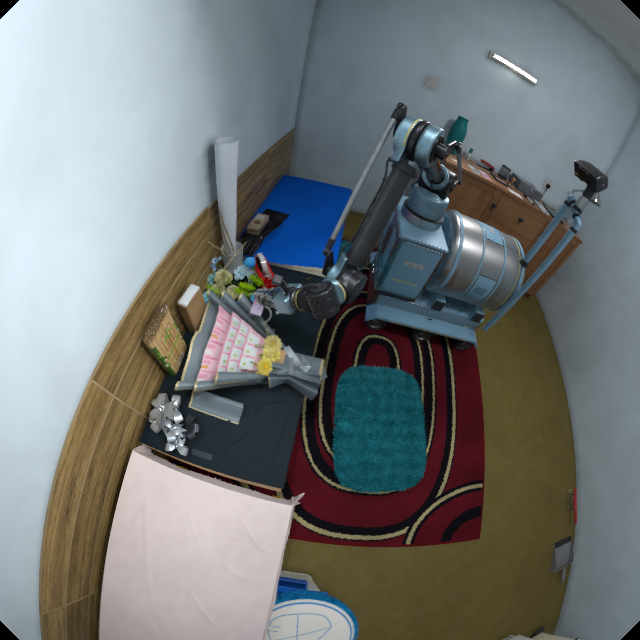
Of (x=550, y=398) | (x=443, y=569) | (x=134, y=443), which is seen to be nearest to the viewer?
(x=134, y=443)

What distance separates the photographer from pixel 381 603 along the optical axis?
64.6 cm

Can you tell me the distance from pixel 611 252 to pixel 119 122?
9.217 ft

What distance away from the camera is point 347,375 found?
48.22 inches

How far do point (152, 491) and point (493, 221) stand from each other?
2268 millimetres

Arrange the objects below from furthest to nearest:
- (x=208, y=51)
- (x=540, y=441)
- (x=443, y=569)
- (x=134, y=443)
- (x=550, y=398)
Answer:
(x=550, y=398) > (x=540, y=441) > (x=443, y=569) > (x=134, y=443) > (x=208, y=51)

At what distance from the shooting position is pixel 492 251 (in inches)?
39.50

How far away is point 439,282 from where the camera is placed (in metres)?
1.12

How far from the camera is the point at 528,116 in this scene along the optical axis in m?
1.06

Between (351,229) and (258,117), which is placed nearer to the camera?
(258,117)

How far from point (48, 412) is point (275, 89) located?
5.207ft

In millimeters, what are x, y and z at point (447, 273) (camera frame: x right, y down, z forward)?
(565, -206, 1067)

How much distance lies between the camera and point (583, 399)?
1227mm

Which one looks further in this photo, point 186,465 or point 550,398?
point 550,398

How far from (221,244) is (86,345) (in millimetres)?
778

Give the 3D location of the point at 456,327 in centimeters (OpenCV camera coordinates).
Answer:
(77.3, 4.2, 136.3)

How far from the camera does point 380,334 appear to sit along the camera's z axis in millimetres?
1444

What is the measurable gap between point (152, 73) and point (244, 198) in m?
0.88

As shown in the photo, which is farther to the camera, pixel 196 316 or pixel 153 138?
pixel 196 316

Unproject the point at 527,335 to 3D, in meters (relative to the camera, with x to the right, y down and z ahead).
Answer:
(1.686, 0.126, 1.687)

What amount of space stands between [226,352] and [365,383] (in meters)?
0.68

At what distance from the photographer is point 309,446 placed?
41.33 inches

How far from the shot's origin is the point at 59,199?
0.27m
